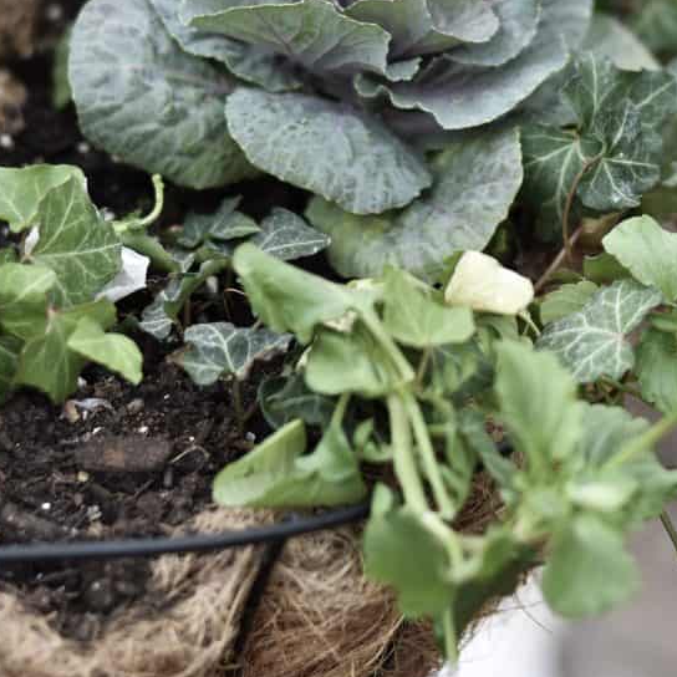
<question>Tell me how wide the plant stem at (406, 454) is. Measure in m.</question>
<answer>0.006 m</answer>
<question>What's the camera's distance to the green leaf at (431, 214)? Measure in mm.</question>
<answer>850 mm</answer>
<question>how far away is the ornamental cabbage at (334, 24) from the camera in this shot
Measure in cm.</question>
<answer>83.5 cm</answer>
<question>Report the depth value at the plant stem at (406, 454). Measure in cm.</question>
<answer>75.5 cm</answer>
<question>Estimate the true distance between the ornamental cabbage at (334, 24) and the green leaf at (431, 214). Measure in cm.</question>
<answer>8.0 cm</answer>
